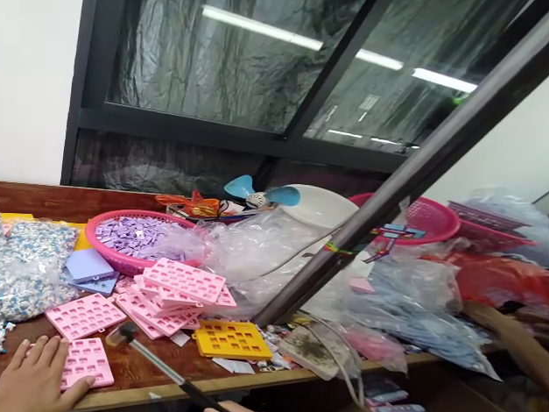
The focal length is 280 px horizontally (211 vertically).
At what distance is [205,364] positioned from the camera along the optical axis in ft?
1.574

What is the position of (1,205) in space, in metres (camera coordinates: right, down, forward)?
(-0.746, -0.041, 0.605)

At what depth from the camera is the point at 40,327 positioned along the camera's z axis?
353mm

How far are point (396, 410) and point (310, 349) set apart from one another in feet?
1.319

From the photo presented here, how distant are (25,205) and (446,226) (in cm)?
155.3

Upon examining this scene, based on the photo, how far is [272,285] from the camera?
609 mm

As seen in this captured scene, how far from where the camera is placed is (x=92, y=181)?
0.950 metres

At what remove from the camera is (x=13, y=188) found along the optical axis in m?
0.605

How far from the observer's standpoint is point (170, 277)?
19.96 inches

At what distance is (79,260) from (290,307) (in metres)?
0.476

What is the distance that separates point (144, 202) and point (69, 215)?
26.2 centimetres

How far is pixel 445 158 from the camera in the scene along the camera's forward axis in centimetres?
56.3

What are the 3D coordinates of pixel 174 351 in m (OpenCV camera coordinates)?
(-0.145, 0.354, 0.472)

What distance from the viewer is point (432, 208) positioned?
1554 mm

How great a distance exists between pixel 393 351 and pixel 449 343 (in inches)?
9.78

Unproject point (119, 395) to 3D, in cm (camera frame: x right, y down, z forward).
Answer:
(-18.4, 36.6, 31.9)

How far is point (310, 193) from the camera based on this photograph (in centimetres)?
130.6

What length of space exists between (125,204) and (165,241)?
10.99 inches
